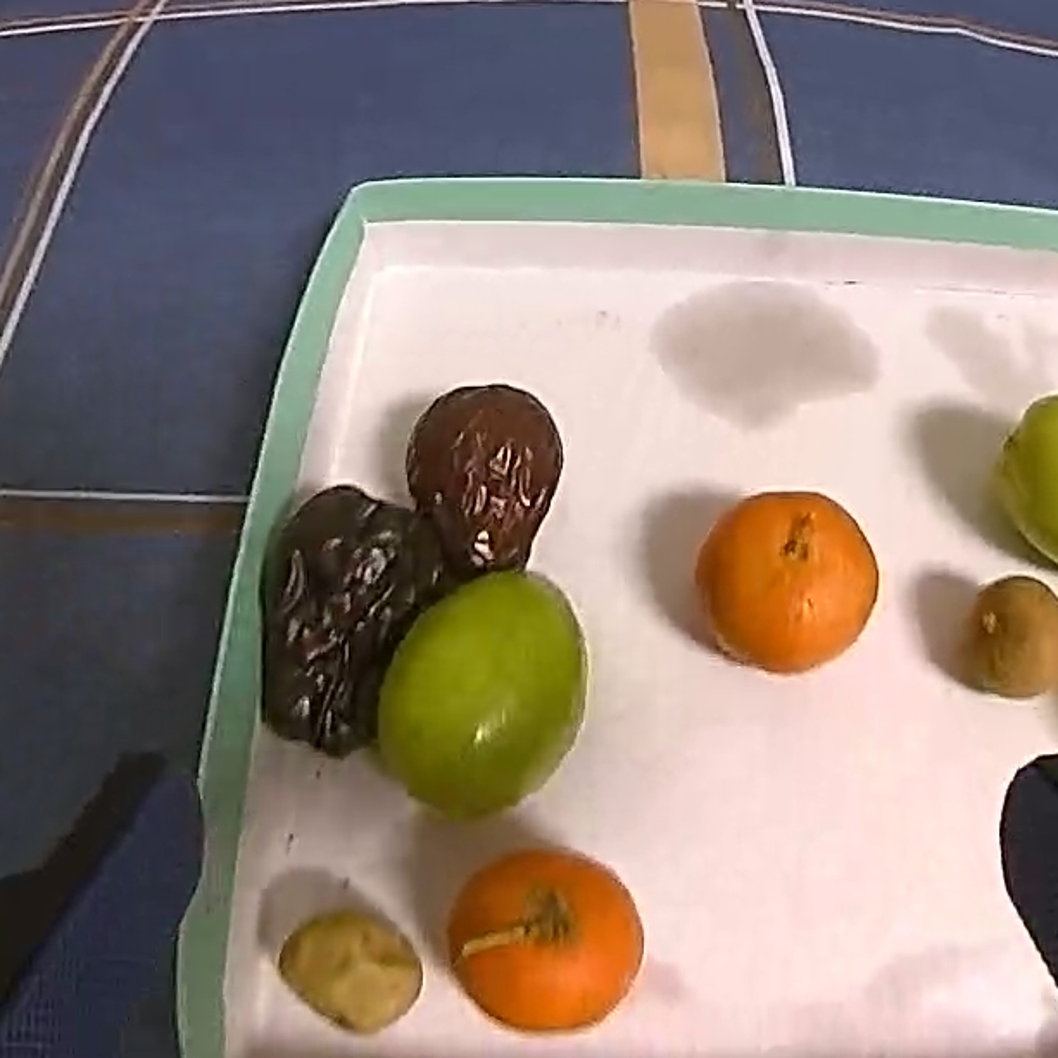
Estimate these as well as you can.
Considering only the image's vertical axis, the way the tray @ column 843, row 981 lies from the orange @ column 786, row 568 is down.
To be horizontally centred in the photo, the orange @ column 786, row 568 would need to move left.
